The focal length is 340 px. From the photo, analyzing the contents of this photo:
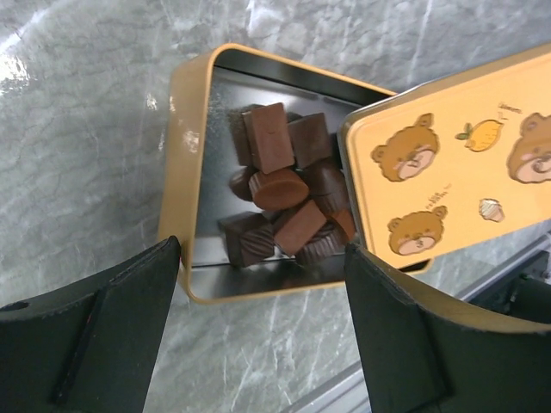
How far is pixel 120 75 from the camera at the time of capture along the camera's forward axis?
16.0 cm

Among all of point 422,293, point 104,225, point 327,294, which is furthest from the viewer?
point 327,294

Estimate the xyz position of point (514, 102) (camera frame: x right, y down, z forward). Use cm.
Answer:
(13.5, -6.0, 18.8)

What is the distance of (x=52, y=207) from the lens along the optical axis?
0.157 m

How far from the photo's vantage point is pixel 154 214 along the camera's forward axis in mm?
183

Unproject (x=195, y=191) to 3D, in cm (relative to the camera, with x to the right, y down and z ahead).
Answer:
(-3.4, -0.7, 14.5)

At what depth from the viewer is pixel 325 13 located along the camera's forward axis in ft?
0.698

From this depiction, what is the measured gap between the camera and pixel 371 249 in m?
0.221

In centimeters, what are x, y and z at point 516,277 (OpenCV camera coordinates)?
(33.2, 9.4, 45.5)

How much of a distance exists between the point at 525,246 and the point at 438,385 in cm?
52.3

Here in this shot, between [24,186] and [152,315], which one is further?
[24,186]

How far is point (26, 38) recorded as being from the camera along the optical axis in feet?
0.455

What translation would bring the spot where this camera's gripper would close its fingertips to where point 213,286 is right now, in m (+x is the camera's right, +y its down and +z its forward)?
(-0.026, 0.023, 0.026)

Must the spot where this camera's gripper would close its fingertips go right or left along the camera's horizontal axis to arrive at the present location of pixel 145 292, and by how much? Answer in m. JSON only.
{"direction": "left", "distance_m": 0.037}

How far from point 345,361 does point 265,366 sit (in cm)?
9.1

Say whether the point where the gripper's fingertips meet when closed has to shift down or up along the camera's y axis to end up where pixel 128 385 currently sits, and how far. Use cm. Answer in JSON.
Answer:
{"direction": "down", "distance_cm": 3.6}

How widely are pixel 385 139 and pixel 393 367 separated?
5.21 inches

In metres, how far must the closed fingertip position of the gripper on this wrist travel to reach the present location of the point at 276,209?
0.054

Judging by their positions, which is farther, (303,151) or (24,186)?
(303,151)

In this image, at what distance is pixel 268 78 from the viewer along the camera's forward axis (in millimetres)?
192

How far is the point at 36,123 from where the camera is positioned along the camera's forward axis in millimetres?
147

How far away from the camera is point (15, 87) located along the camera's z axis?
0.140m

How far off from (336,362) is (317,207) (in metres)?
0.169

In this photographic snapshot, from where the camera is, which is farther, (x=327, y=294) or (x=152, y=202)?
(x=327, y=294)

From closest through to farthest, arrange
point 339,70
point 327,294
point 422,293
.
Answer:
point 422,293 → point 339,70 → point 327,294

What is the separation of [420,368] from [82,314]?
0.249ft

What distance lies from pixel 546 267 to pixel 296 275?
50.4cm
